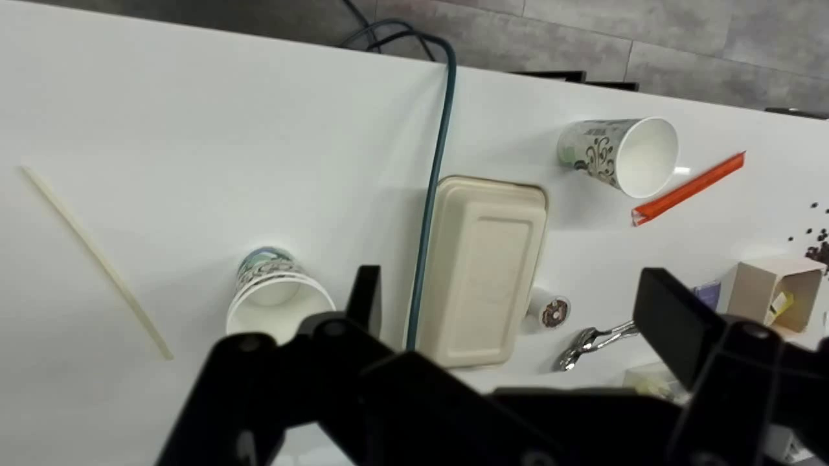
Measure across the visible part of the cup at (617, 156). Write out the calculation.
Real size ≈ 7.7 cm
Opposite edges: (616, 120), (619, 190)
Size in the image = √((619 − 616)² + (190 − 120)²) = 70 px
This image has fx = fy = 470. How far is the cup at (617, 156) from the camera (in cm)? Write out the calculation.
Depth = focal length × real size ÷ size in the image = 470 × 7.7 ÷ 70 = 51.7 cm
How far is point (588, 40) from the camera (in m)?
1.54
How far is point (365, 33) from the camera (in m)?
1.27
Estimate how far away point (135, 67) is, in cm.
39.8
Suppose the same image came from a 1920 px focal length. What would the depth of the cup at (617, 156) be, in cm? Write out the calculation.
Depth = focal length × real size ÷ size in the image = 1920 × 7.7 ÷ 70 = 211.2 cm
